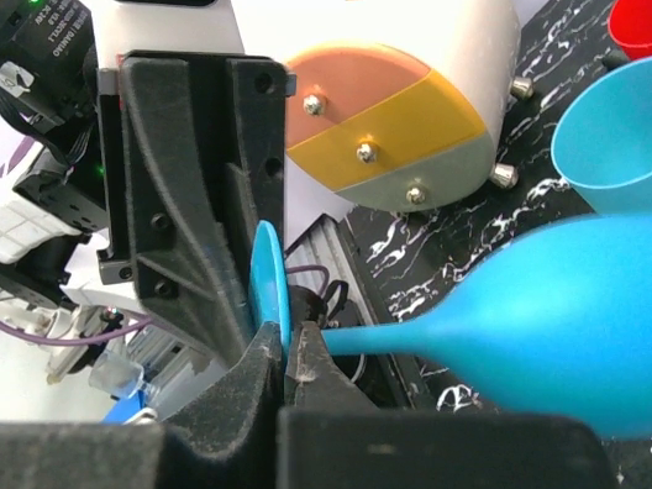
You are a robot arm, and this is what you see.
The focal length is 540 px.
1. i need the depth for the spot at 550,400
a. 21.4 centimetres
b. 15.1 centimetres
b
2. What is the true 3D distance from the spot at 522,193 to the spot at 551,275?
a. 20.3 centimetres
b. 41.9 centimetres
b
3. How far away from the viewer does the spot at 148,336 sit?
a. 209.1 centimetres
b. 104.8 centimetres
b
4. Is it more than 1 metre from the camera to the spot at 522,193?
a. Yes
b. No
b
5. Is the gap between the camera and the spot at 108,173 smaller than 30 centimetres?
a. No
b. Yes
b
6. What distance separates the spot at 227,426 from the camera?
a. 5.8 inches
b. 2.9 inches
b
